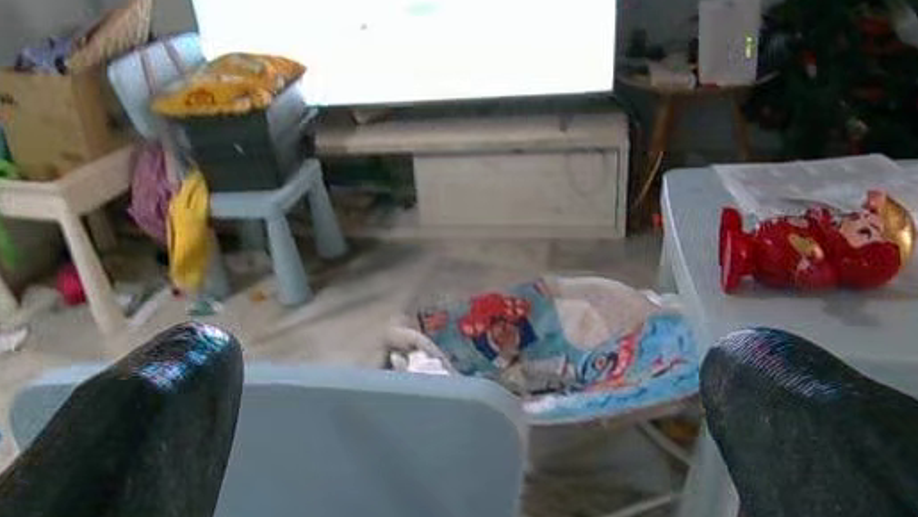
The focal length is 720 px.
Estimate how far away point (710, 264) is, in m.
0.86
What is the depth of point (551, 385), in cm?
117.4
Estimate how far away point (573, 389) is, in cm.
112.7
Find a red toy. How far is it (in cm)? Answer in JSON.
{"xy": [824, 250], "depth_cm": 75.1}
